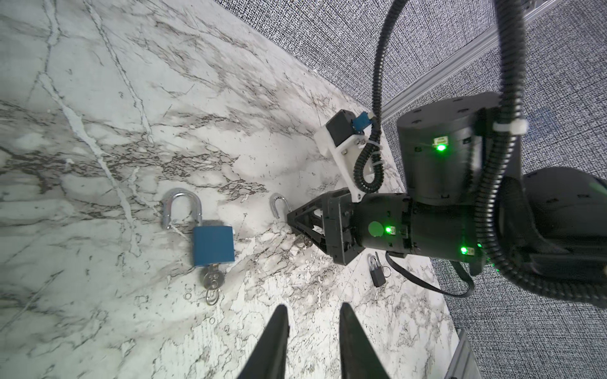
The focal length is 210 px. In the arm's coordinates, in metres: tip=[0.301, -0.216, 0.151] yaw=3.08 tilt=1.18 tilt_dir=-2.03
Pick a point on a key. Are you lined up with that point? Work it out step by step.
Key: pixel (212, 279)
Where the gripper would land if lowered vertically: (193, 327)
Error right in the picture ≈ 0.005 m
Error up in the picture ≈ 0.036 m
Picture right, in the arm's axes = (cos(yaw), sin(yaw)) = (cos(3.08), sin(3.08)) = (-0.998, 0.062)
Picture up, in the arm's axes = (-sin(yaw), cos(yaw)) = (-0.062, -0.998)
Move = error right × picture right + error up × picture up = 0.005 × (-0.998, 0.062) + 0.036 × (-0.062, -0.998) = (-0.007, -0.036) m
Goal = tip + move = (0.301, -0.216) + (-0.007, -0.036) = (0.294, -0.252) m
Distance to move = √((-0.007)² + (-0.036)²) = 0.037 m
Lined up (within 0.02 m)? 0.037 ≥ 0.02, so no
